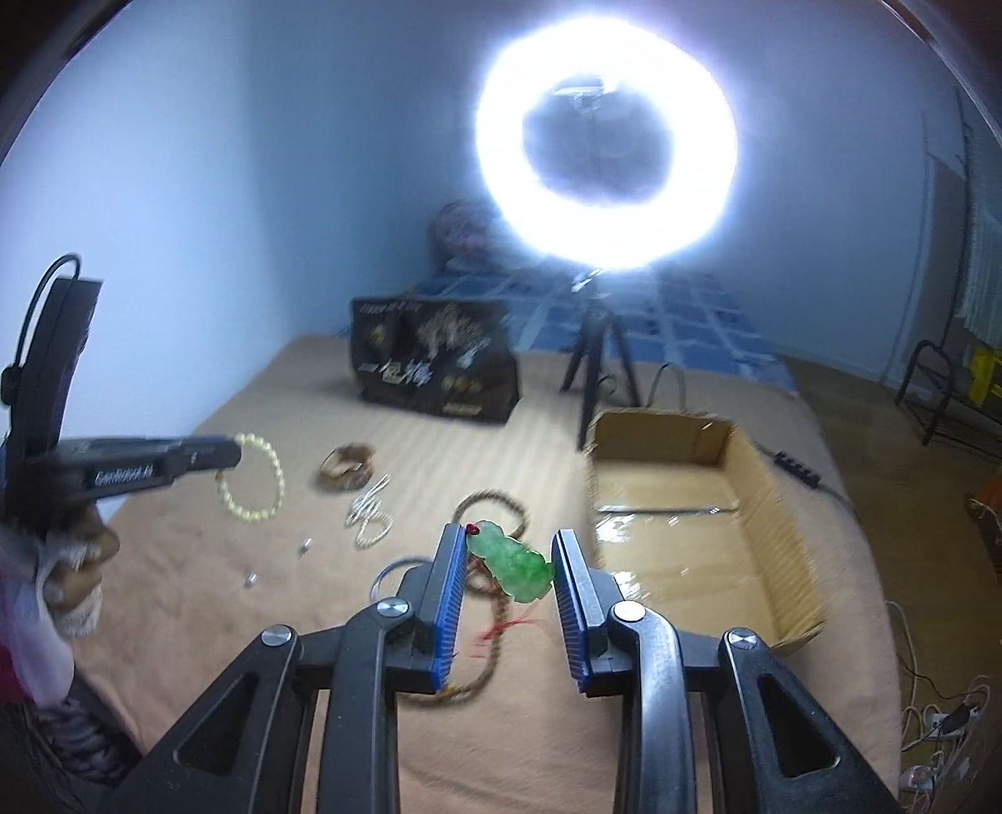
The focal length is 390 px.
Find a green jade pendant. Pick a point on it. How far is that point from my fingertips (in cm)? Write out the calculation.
Where the fingertips would meet: pixel (507, 542), depth ≈ 12.9 cm
Green jade pendant: pixel (520, 569), depth ≈ 11.4 cm
Ahead = object depth - fingertip depth = 11.4 - 12.9 = -1.5 cm
Right of the fingertips ≈ 0.4 cm
Down from the fingertips ≈ 0.5 cm
Distance = sqrt(ahead^2 + right^2 + down^2) = sqrt((-1.5)^2 + 0.4^2 + 0.5^2) = 1.6 cm
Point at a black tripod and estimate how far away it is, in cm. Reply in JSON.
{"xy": [600, 317], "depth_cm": 41.4}
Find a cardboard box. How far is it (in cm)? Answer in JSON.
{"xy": [697, 538], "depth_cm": 32.3}
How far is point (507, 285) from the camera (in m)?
1.045
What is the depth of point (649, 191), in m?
0.301
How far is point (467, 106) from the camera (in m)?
1.119
